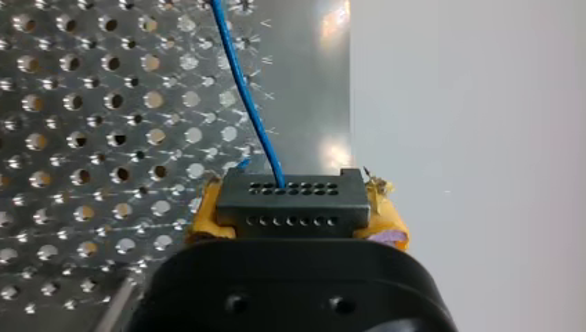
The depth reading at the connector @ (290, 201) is 12 cm.
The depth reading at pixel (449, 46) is 28 cm.
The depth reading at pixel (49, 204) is 24 cm.
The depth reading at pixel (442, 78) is 28 cm.
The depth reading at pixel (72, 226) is 24 cm.
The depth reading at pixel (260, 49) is 25 cm.
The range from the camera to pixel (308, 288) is 8 cm.
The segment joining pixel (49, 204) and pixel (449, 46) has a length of 27 cm.
